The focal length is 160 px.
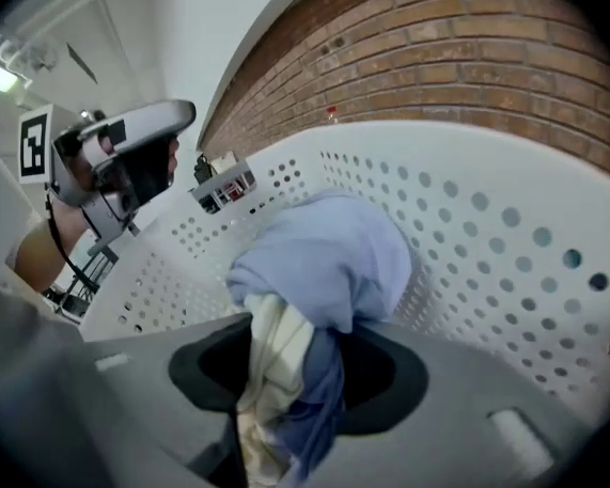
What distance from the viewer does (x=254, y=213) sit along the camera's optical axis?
0.209 metres

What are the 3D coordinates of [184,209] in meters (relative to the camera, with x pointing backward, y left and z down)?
(-0.169, 0.151, -0.042)

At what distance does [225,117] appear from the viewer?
3.964 ft

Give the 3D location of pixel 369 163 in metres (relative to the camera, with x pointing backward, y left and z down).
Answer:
(-0.113, -0.050, -0.061)

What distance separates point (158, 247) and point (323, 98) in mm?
763

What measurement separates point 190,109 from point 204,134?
2.928 m

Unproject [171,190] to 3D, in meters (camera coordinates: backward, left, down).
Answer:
(-3.005, 3.156, -1.244)

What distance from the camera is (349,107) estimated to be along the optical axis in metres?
0.491

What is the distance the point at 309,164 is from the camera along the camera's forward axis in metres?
0.190

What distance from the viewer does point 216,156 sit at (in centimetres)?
232.5

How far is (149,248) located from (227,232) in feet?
0.361

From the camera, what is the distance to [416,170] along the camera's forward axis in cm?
8.3

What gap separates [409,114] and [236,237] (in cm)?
60.0

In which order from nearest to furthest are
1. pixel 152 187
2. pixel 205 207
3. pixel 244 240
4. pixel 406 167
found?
pixel 406 167 < pixel 152 187 < pixel 205 207 < pixel 244 240

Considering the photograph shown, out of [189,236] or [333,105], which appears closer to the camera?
[189,236]

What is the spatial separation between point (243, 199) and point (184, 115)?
0.116m

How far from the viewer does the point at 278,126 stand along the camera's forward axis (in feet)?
2.780

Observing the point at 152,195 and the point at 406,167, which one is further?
the point at 152,195

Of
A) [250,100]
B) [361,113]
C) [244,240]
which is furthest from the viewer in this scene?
[250,100]

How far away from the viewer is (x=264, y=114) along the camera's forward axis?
844 millimetres

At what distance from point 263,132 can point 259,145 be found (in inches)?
7.32

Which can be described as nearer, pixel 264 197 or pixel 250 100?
pixel 264 197

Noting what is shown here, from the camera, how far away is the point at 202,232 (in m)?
0.191
